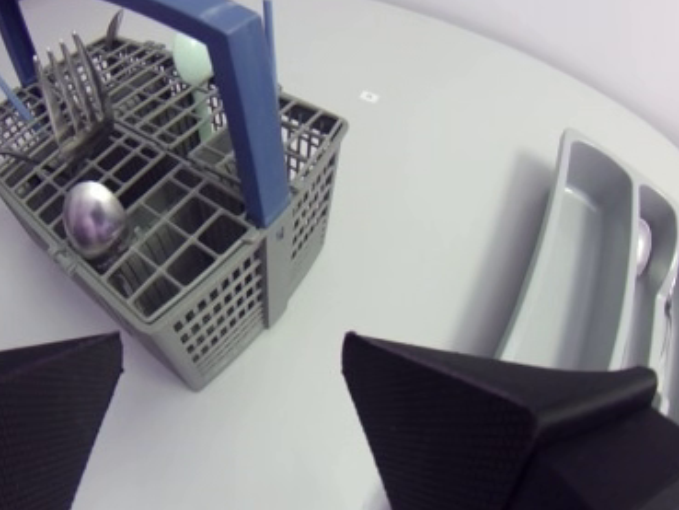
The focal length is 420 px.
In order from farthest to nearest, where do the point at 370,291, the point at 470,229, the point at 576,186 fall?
the point at 576,186
the point at 470,229
the point at 370,291

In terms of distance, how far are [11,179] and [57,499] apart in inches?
7.63

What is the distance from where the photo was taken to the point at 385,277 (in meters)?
0.309

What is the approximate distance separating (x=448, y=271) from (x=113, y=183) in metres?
0.242

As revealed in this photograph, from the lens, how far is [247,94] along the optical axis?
11.9cm

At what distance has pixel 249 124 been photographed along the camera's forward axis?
126 millimetres

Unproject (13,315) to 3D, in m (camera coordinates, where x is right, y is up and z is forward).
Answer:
(-0.245, -0.051, 0.248)

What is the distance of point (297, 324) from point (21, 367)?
0.232 metres

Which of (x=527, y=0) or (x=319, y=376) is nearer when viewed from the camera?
(x=319, y=376)

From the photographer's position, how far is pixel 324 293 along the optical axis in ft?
0.969

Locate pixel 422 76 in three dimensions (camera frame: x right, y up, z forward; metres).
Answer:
(0.106, 0.206, 0.459)

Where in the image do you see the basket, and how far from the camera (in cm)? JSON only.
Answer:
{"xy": [218, 275], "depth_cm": 16.1}

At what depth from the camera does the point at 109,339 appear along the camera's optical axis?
3.49 inches

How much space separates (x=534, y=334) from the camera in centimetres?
29.4

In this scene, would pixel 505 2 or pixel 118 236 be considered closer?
pixel 118 236

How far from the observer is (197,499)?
210mm

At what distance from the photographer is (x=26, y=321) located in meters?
0.248
